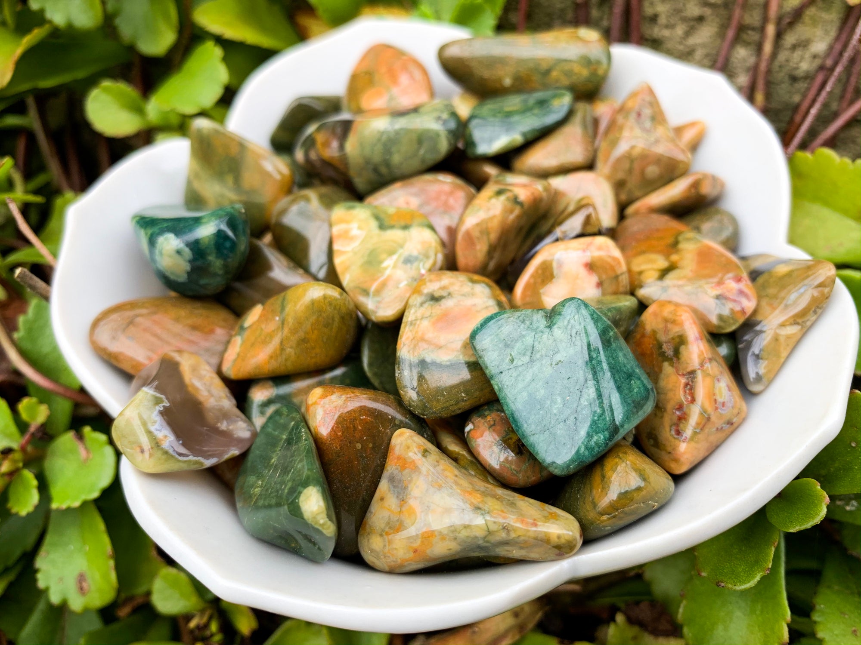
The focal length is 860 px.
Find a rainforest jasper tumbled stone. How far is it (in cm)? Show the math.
Pixel: (453, 514)
Opposite edges: (373, 500), (581, 538)
Apparent span = √((581 - 373)² + (538 - 500)²) = 211 px
Actual span ≈ 3.4 cm
Depth = focal length · actual span / apparent span = 860 · 3.4 / 211 = 13.9 cm
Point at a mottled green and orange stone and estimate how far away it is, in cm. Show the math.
Pixel: (682, 388)
Opposite edges: (667, 302), (698, 462)
Apparent span = √((698 - 667)² + (462 - 302)²) = 163 px
Actual span ≈ 2.8 cm
Depth = focal length · actual span / apparent span = 860 · 2.8 / 163 = 14.8 cm
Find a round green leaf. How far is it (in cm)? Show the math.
Pixel: (78, 467)
Opposite edges: (53, 507), (100, 432)
Apparent span = √((100 - 53)² + (507 - 432)²) = 89 px
Actual span ≈ 1.8 cm
Depth = focal length · actual span / apparent span = 860 · 1.8 / 89 = 17.4 cm
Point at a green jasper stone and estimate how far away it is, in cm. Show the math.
Pixel: (563, 380)
Opposite edges: (496, 313), (620, 437)
Apparent span = √((620 - 496)² + (437 - 313)²) = 175 px
Actual span ≈ 2.8 cm
Depth = focal length · actual span / apparent span = 860 · 2.8 / 175 = 13.8 cm
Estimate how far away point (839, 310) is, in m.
0.146
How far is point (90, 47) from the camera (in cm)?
21.5
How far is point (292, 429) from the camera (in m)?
0.147
